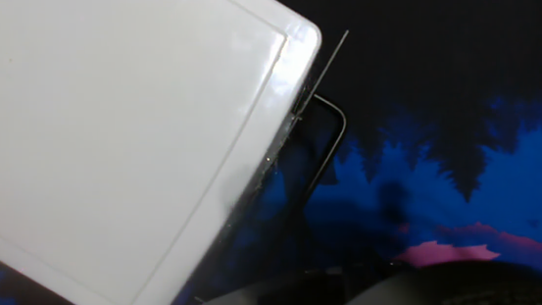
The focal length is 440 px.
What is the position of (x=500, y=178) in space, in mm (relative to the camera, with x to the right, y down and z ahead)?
(210, 24, 401)

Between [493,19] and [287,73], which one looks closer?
[287,73]

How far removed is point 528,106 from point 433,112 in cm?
8.6

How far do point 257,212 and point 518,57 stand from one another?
0.277 m

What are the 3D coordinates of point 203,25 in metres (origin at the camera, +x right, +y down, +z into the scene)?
(-0.031, -0.059, 0.208)

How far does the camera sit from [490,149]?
400 mm

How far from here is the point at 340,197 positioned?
16.05 inches

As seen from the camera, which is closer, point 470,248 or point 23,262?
point 23,262

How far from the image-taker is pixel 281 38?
0.207 m

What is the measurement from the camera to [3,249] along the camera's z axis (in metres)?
0.213

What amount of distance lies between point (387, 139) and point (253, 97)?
22.7cm

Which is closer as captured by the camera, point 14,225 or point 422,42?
point 14,225

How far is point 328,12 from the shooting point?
15.86 inches

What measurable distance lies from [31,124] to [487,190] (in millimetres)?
367

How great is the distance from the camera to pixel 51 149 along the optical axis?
0.213 meters

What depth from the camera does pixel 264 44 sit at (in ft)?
0.682

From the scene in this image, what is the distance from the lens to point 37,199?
214 millimetres

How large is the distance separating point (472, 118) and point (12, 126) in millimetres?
359

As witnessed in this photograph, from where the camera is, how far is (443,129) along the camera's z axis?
0.402 metres

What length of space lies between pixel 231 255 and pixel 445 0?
30.4 cm

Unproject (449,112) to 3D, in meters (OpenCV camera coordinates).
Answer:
(0.163, -0.037, 0.401)
